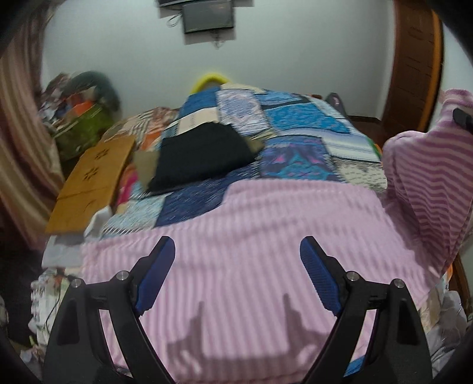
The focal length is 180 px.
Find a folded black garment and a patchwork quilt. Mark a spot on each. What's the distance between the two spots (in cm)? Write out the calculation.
Folded black garment: pixel (204, 154), depth ≈ 41.6 cm
Patchwork quilt: pixel (296, 139), depth ≈ 42.7 cm
Gap across the image ≈ 22.9 cm
Depth gap = 42.7 - 41.6 = 1.1 cm
Straight-line distance = √(gap across the image² + depth gap²) = √(22.9² + 1.1²) = 22.9 cm
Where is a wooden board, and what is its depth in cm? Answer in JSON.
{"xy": [92, 180], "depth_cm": 50.8}
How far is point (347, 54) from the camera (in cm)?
117.8
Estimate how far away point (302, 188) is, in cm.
28.2
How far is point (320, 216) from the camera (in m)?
0.239
